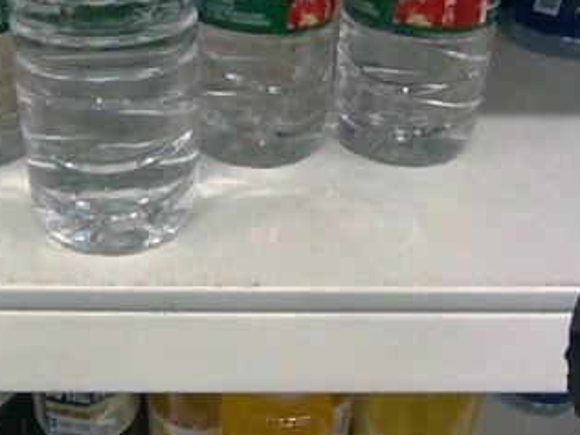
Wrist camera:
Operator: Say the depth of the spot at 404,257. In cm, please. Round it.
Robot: I'd estimate 27 cm.
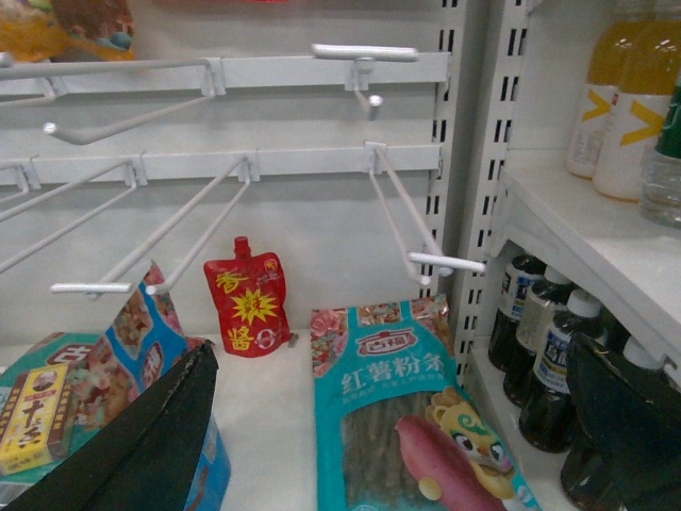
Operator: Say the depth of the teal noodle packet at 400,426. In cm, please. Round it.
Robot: I'd estimate 43 cm.
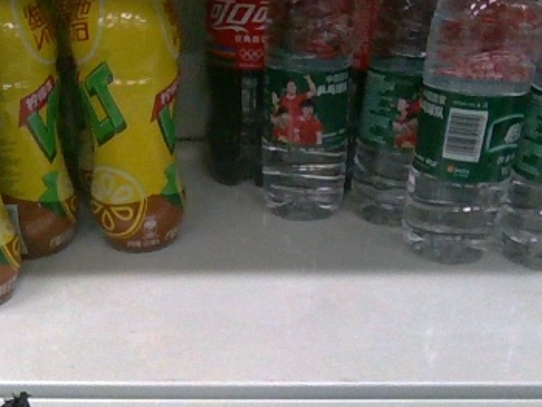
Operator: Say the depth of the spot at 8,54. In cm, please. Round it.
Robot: I'd estimate 36 cm.
